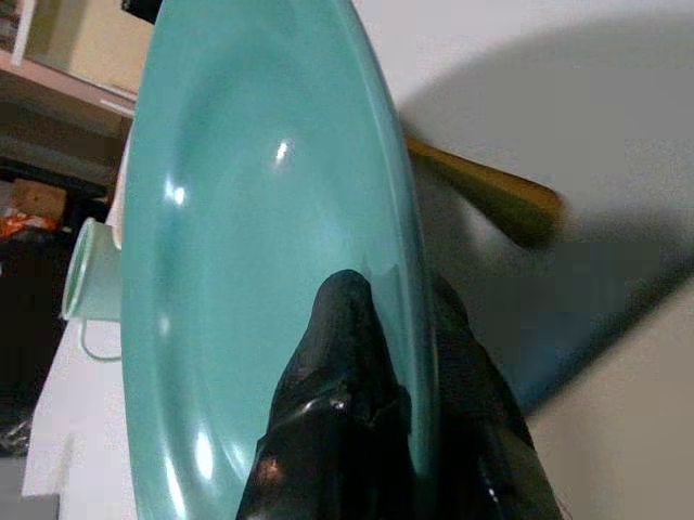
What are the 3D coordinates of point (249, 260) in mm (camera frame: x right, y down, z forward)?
(-35, 2, 156)

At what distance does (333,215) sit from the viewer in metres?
0.115

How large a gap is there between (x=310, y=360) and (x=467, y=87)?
123mm

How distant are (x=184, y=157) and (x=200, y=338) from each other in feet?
0.258

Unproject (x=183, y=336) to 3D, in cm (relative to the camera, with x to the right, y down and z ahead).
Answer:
(-7.5, 3.7, 20.1)

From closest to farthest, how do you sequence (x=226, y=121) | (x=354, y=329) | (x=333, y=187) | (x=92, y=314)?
(x=354, y=329) < (x=333, y=187) < (x=226, y=121) < (x=92, y=314)

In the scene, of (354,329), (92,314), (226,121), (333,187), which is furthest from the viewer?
(92,314)

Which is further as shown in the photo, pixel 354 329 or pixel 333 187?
pixel 333 187

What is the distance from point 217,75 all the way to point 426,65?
0.080 m

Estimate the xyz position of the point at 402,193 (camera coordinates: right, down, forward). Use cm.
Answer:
(0.8, -0.9, 6.1)

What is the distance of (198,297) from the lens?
0.194 metres

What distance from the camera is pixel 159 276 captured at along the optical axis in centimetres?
20.7

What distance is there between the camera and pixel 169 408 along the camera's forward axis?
198 millimetres

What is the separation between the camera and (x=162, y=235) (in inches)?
7.98

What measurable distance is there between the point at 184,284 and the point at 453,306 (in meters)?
0.155

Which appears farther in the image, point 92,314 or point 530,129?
point 92,314

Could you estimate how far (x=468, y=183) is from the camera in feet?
0.469

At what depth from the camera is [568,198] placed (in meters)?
0.116

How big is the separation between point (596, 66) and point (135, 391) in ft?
0.723

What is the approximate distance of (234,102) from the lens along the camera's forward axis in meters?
0.148

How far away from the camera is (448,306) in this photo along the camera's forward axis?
0.243 ft

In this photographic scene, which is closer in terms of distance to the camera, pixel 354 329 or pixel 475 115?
pixel 354 329
